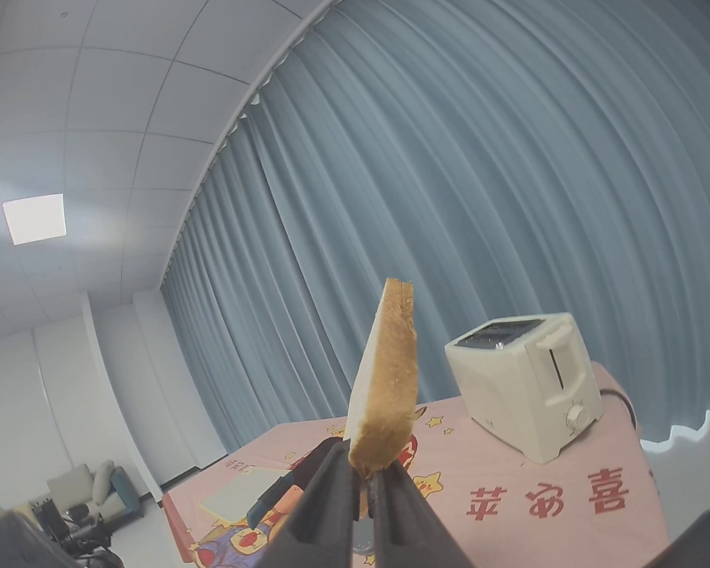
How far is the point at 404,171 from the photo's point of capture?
3.539 feet

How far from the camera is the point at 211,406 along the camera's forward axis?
9.416 feet

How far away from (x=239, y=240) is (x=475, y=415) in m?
1.95

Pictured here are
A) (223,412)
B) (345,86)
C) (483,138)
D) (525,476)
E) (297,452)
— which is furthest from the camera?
(223,412)

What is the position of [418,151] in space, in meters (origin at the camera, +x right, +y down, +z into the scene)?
(0.270, -0.586, 1.040)

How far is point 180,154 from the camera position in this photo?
179.8cm

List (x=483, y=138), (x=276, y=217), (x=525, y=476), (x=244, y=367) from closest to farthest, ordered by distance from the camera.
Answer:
(x=525, y=476), (x=483, y=138), (x=276, y=217), (x=244, y=367)

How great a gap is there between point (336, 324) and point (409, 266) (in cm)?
53.2

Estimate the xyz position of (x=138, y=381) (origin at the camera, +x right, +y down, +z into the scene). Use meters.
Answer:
(-3.070, 1.263, 2.737)

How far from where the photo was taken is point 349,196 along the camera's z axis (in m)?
1.25

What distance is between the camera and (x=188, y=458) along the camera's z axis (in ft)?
8.79

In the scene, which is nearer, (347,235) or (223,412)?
(347,235)

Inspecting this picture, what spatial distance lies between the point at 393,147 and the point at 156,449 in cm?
428.4

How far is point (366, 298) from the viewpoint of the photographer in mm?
1300

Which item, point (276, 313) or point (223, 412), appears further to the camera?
point (223, 412)

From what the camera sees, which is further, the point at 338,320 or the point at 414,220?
the point at 338,320

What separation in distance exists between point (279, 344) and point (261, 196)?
1034 millimetres

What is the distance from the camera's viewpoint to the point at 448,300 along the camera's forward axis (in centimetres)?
102.4

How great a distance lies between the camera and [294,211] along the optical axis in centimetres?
147.4

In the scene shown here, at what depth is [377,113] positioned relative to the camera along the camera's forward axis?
1.09 m

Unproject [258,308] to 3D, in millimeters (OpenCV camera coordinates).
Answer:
(-724, 170, 1834)

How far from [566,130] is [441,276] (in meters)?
0.77

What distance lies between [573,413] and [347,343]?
1.20 metres
